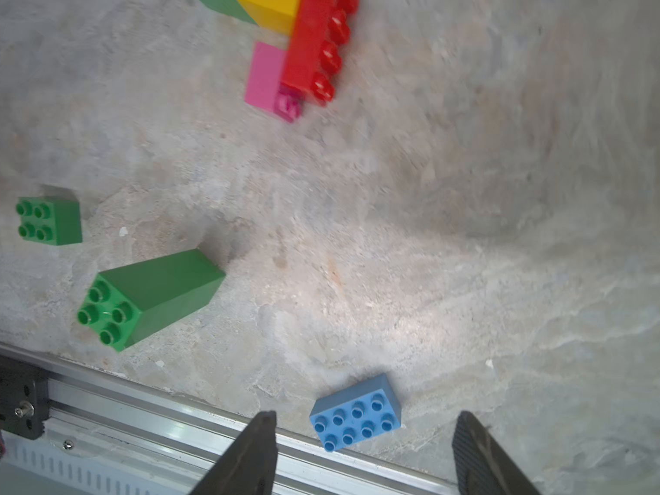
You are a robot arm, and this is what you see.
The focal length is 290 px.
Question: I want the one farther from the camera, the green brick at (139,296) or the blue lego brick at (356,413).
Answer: The blue lego brick is deeper.

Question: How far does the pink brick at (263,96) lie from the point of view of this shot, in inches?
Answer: The camera is 6.9 inches from the pink brick at (263,96).

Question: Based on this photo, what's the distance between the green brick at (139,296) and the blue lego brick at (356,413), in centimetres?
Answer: Estimated: 16.0 centimetres.

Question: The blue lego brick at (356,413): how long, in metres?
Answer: It measures roughly 0.066 metres.

